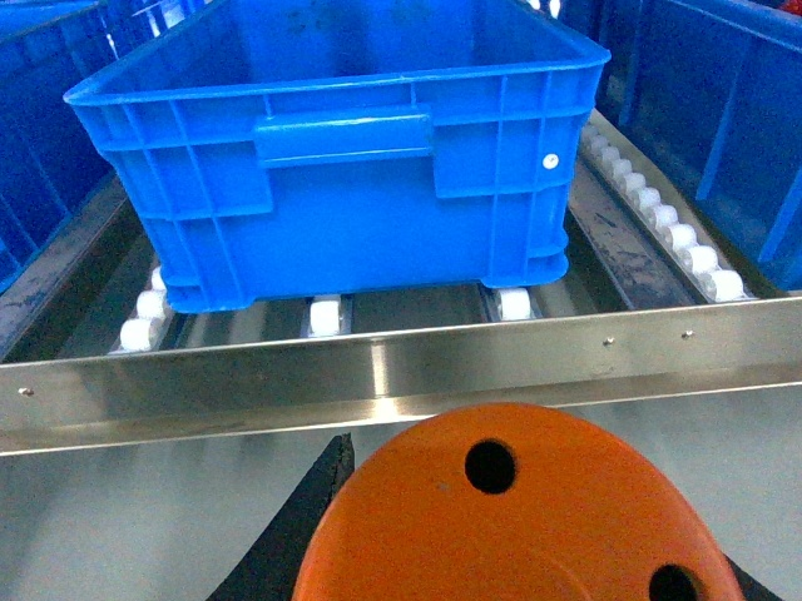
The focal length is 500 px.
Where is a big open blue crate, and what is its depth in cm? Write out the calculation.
Position in the image: (340, 164)
Edges: (112, 164), (583, 125)
Span in pixels = √((583 - 112)² + (164 - 125)²) = 473 px
Real span ≈ 29.8 cm
Depth = focal length · real span / span in pixels = 500 · 29.8 / 473 = 31.5 cm
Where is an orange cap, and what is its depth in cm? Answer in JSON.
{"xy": [501, 513], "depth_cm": 6.7}
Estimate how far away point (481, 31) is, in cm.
60.3
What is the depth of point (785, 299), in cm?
33.7
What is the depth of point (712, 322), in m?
0.342
